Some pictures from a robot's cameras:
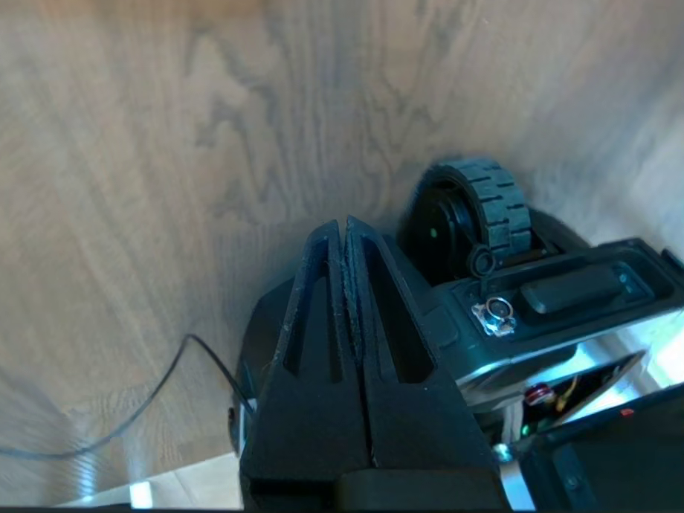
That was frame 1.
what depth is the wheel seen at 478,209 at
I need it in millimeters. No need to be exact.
484

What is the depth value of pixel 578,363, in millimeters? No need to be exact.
433

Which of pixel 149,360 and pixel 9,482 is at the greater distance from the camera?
pixel 9,482

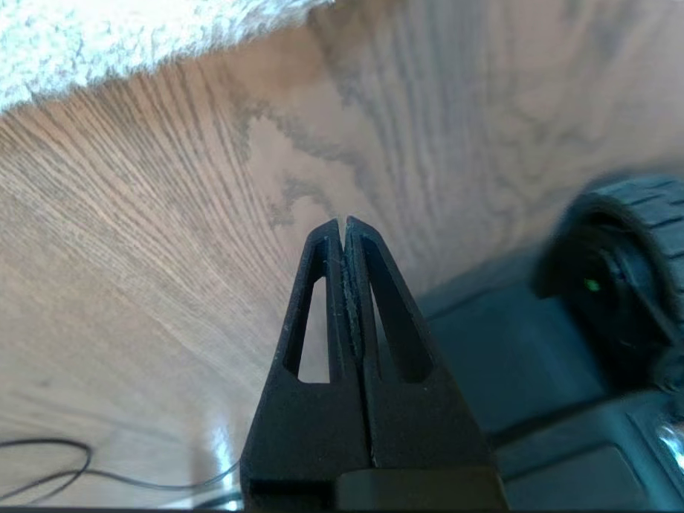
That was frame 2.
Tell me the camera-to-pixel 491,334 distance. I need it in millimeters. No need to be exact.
423

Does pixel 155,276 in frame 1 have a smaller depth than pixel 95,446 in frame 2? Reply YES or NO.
YES

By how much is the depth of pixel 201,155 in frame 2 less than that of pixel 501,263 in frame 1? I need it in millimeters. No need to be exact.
202

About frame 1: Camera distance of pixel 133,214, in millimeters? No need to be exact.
450

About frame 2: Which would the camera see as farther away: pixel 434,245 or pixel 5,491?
pixel 5,491

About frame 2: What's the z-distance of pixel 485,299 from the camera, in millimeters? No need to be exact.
445

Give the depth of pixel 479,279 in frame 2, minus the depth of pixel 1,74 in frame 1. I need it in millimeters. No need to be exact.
208

